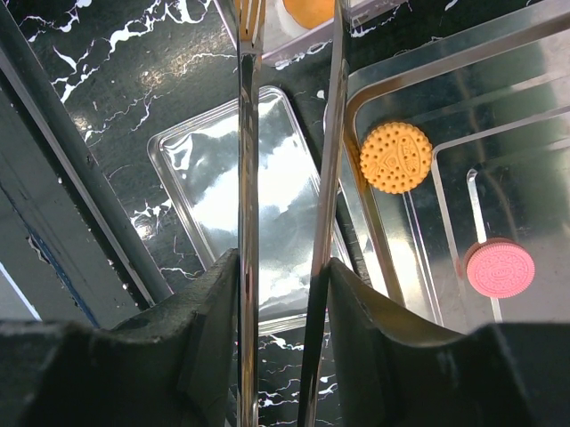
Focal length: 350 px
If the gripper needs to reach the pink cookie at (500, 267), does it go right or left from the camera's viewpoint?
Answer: right
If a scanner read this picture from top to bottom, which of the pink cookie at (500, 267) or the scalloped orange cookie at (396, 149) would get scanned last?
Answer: the pink cookie
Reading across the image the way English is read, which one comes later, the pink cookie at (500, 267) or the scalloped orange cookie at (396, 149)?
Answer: the pink cookie
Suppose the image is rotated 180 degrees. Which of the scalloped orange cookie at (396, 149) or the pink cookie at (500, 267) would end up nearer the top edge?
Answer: the pink cookie
